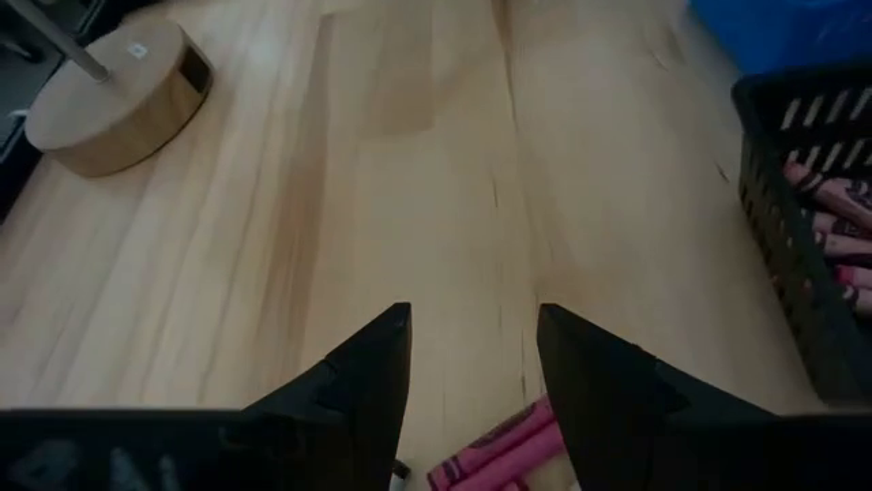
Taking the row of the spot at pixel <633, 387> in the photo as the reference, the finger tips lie above it.
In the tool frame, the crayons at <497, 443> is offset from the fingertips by 1.1cm right, 6.5cm down and 2.9cm forward.
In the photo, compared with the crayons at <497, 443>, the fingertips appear higher.
